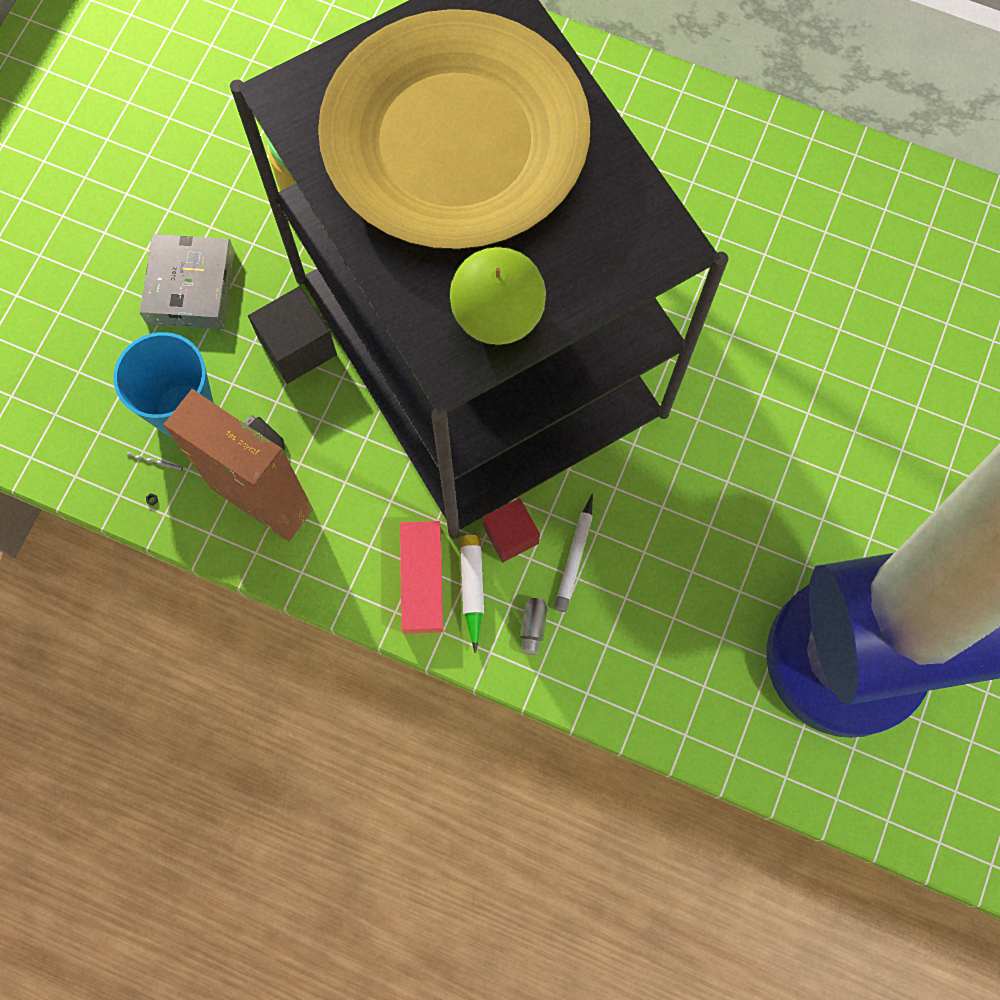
Prompt: How far away does the block near (421,577) sit from the point where this was shot? Answer in a sentence.
Response: It's about 1128 mm away.

Prompt: How far away does the marker near (574,557) sit from the point where this was shot? Answer in a sentence.
Response: It's about 1144 mm away.

Prompt: How far away does the plug near (533,625) sit from the point where this was shot? Answer in a sentence.
Response: It's about 1117 mm away.

Prompt: How far away does the spot at pixel (887,485) sit from the point where this was shot? Answer in a sentence.
Response: It's about 1176 mm away.

Prompt: How far away does the plate near (454,128) sit from the point where this was shot? Answer in a sentence.
Response: It's about 912 mm away.

Prompt: How far away does the spot at pixel (353,649) sit from the point where this was shot? Answer in a sentence.
Response: It's about 1779 mm away.

Prompt: What is the direct line distance between the block near (421,577) and the plug near (533,625)? Answer in a sentence.
Response: It comes to 108 mm.

